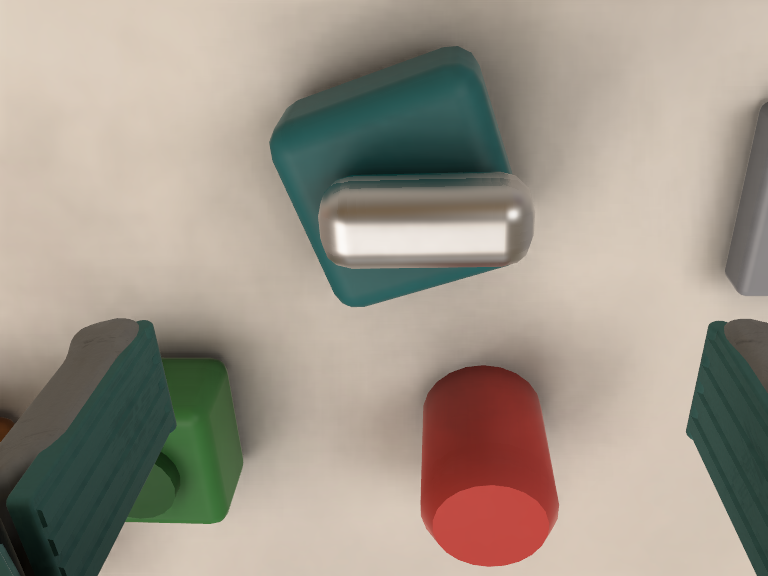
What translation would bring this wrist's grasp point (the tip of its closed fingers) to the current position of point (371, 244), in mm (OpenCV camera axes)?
(-10, -26, 45)

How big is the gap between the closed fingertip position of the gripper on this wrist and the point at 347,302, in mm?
84

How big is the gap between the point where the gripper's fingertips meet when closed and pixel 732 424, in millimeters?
52

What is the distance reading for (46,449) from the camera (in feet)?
0.340

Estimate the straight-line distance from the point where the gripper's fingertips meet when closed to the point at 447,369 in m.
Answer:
0.134

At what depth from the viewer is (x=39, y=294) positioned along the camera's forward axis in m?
0.262

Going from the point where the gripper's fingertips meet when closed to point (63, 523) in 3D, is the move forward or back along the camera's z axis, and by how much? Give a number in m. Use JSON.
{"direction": "back", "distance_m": 0.033}

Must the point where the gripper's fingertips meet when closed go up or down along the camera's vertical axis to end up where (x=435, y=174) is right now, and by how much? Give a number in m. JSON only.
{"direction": "up", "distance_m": 0.044}

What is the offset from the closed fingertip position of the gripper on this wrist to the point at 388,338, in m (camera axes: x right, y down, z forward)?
(-0.006, 0.002, 0.127)

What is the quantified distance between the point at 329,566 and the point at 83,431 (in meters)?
0.240

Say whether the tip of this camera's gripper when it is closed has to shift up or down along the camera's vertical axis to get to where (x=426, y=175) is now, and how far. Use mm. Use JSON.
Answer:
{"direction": "up", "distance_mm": 44}

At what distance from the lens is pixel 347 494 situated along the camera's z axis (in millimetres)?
302

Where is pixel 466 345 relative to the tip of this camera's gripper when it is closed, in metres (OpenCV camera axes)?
(0.022, 0.005, 0.126)

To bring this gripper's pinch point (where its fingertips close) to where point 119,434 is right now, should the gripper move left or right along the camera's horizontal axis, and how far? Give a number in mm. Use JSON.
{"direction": "left", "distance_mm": 50}

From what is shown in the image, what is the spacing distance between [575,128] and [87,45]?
146 millimetres

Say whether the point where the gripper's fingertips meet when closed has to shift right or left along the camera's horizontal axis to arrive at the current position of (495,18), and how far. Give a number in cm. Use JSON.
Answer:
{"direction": "right", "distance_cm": 2.4}

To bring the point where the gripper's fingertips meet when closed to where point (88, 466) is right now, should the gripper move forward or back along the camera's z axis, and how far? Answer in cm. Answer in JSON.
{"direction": "back", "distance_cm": 2.5}

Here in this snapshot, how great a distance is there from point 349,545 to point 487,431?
116 mm

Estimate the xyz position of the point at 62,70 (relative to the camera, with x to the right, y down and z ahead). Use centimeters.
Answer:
(-9.7, -6.5, 22.1)

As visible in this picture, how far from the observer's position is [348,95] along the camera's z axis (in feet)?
0.638
